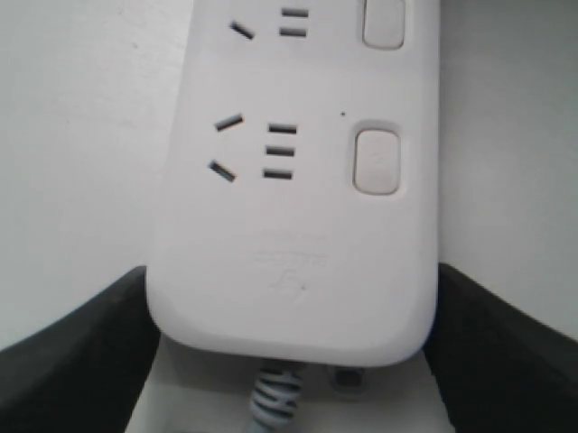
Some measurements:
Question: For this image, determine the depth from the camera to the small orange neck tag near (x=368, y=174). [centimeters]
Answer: No small orange neck tag in this image.

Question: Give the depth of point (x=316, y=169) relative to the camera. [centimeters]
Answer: 11.7

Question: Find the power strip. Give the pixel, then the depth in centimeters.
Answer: (x=298, y=225), 11.2 centimeters

